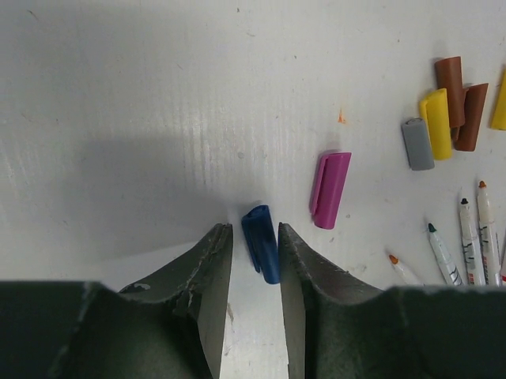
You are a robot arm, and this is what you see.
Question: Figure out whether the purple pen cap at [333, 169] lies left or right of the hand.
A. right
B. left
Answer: A. right

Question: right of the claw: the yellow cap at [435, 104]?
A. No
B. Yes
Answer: B. Yes

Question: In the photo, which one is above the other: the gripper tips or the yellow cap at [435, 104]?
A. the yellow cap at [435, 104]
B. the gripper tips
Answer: A. the yellow cap at [435, 104]

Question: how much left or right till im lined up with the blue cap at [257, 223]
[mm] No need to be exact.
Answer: Right 2 millimetres.

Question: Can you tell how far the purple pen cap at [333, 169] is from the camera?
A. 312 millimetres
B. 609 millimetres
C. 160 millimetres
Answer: C. 160 millimetres

